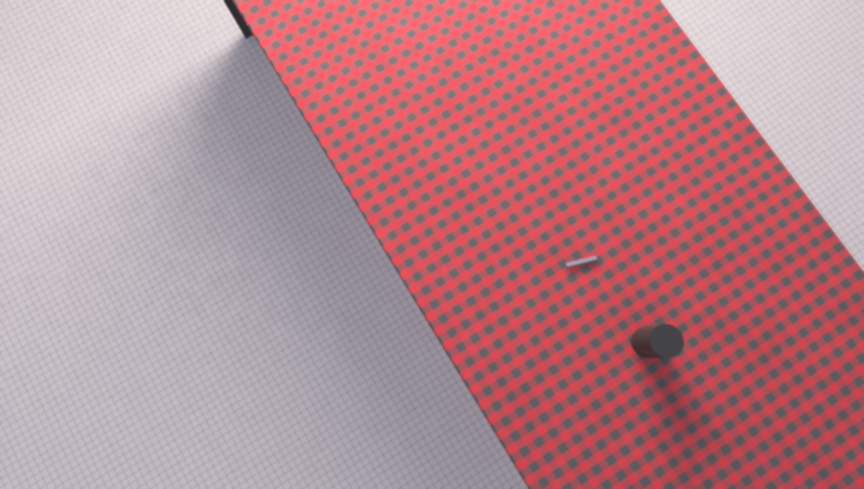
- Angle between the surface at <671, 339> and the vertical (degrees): 90°
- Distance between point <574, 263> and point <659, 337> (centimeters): 15.0 cm
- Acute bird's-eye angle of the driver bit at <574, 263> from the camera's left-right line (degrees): 14°
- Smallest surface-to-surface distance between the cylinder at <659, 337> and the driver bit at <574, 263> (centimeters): 10.7 cm
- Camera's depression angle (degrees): 80°
